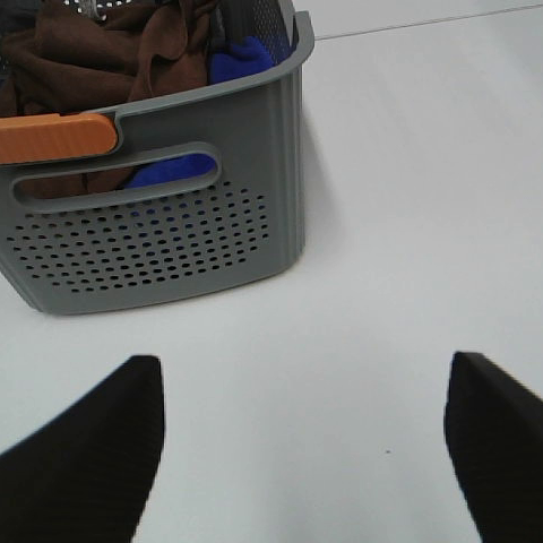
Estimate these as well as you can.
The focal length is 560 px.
> the depth at the orange handle at 13,140? Use metres. Round it. Answer in a sentence.
Seen from the camera, the orange handle at 13,140 lies at a depth of 0.29 metres.
> How far does the hand need to go straight ahead to be even with the basket at 223,229? Use metres. Round it. Answer in a sentence.
In the gripper's forward direction, the gap from the tips to the basket at 223,229 measures 0.27 metres.
> Should the hand be moved left or right to match up with the orange handle at 13,140? Answer in a sentence.
The lateral correction needed for the orange handle at 13,140 is to the left.
